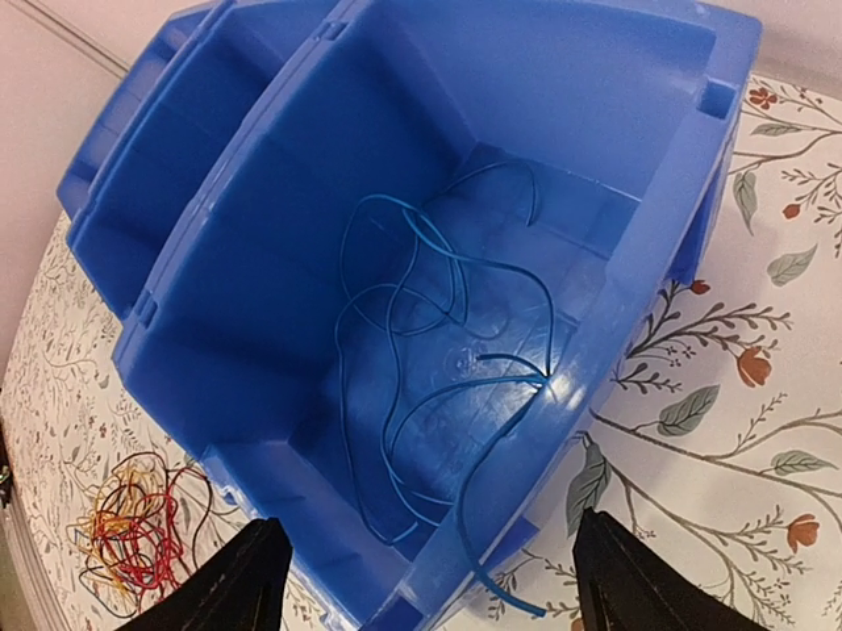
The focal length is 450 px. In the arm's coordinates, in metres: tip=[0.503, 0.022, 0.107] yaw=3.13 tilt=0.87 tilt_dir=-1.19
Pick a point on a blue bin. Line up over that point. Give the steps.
Blue bin: at (404, 97)
Where the gripper would land: (428, 541)
Offset right in the image ≈ -0.022 m
Offset up in the image ≈ 0.175 m
Image right, in the arm's axes = (cos(yaw), sin(yaw)) = (cos(3.13), sin(3.13)) = (-1.000, 0.012)
Image up, in the arm's axes = (-sin(yaw), cos(yaw)) = (-0.012, -1.000)
Move = offset right · image right + offset up · image up = -0.022 · (-1.000, 0.012) + 0.175 · (-0.012, -1.000) = (0.020, -0.175) m
Goal = tip + move = (0.503, 0.022) + (0.020, -0.175) = (0.523, -0.153) m
Length of the move = √(0.020² + (-0.175)²) = 0.176 m
Already lined up (within 0.02 m)? 0.176 ≥ 0.02, so no
